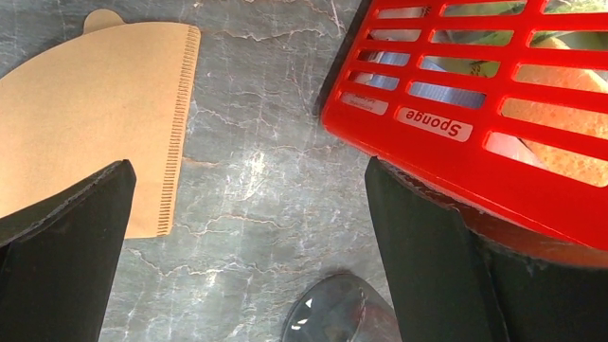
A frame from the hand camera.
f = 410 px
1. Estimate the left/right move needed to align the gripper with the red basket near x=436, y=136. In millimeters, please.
Maybe 82 millimeters to the right.
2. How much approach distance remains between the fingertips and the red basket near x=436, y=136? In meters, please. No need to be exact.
The red basket near x=436, y=136: 0.03 meters.
